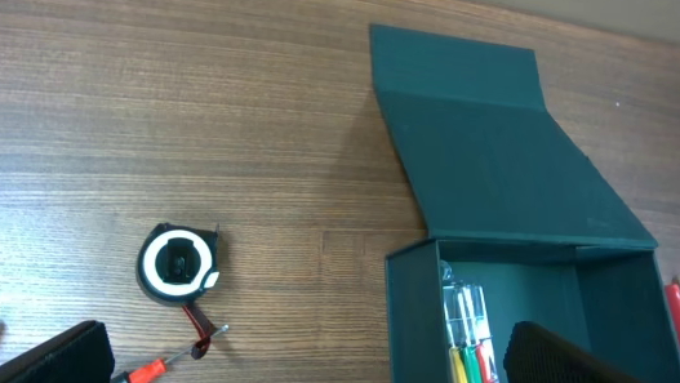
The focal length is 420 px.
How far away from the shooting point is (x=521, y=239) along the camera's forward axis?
1.037 ft

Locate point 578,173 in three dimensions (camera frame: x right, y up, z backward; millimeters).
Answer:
(218, 16, -397)

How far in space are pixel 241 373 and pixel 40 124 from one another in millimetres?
249

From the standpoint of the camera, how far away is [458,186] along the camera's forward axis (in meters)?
0.34

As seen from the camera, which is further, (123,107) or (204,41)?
(204,41)

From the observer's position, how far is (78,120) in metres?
0.32

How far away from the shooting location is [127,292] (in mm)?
296

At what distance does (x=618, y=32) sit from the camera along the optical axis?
0.55m

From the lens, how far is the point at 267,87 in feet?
1.25

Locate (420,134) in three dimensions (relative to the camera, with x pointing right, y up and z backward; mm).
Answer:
(71, 51, -382)

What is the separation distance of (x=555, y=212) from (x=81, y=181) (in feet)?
1.23

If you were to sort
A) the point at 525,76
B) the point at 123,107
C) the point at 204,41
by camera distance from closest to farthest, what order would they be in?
the point at 123,107
the point at 204,41
the point at 525,76

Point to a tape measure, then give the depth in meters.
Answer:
[177, 263], 0.279 meters

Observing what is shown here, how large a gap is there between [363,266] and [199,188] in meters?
0.15

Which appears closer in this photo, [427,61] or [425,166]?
[425,166]

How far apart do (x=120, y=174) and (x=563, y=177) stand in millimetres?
379

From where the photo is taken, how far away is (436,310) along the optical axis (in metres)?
0.29

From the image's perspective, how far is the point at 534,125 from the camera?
444 mm
